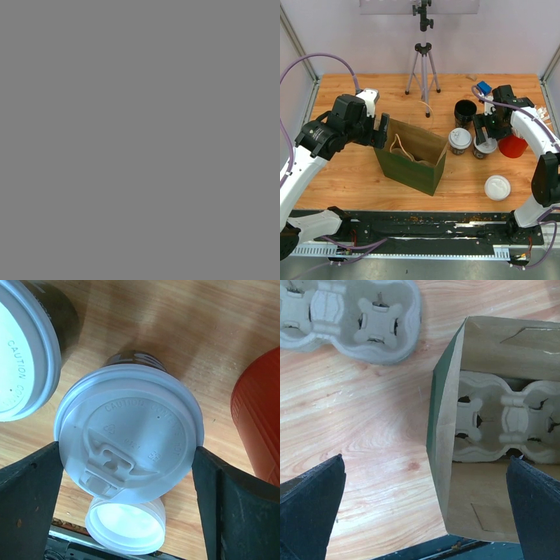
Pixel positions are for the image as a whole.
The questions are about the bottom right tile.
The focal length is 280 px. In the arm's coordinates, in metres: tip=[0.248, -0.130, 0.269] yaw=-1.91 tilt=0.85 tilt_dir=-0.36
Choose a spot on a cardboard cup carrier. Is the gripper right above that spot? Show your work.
Cardboard cup carrier: pixel (519, 423)
Where the gripper would land: (420, 433)
Gap right in the image ≈ 0.127 m
Gap up in the image ≈ 0.017 m
Image right, in the arm's axes = (cos(yaw), sin(yaw)) = (cos(-1.91), sin(-1.91)) = (-0.333, -0.943)
Image up, in the arm's axes = (-sin(yaw), cos(yaw)) = (0.943, -0.333)
Move = gap right · image right + gap up · image up = 0.127 · (-0.333, -0.943) + 0.017 · (0.943, -0.333) = (-0.026, -0.125) m
Goal = tip + move = (0.248, -0.130) + (-0.026, -0.125) = (0.222, -0.255) m
Length of the move = √((-0.026)² + (-0.125)²) = 0.128 m
Lined up (within 0.02 m)? 0.128 ≥ 0.02, so no
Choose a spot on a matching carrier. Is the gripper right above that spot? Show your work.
Matching carrier: pixel (323, 309)
Where the gripper would land: (420, 433)
Gap right in the image ≈ -0.113 m
Gap up in the image ≈ 0.144 m
Image right, in the arm's axes = (cos(yaw), sin(yaw)) = (cos(-1.91), sin(-1.91)) = (-0.333, -0.943)
Image up, in the arm's axes = (-sin(yaw), cos(yaw)) = (0.943, -0.333)
Move = gap right · image right + gap up · image up = -0.113 · (-0.333, -0.943) + 0.144 · (0.943, -0.333) = (0.173, 0.059) m
Goal = tip + move = (0.248, -0.130) + (0.173, 0.059) = (0.421, -0.071) m
Length of the move = √(0.173² + 0.059²) = 0.183 m
Lined up (within 0.02 m)? 0.183 ≥ 0.02, so no
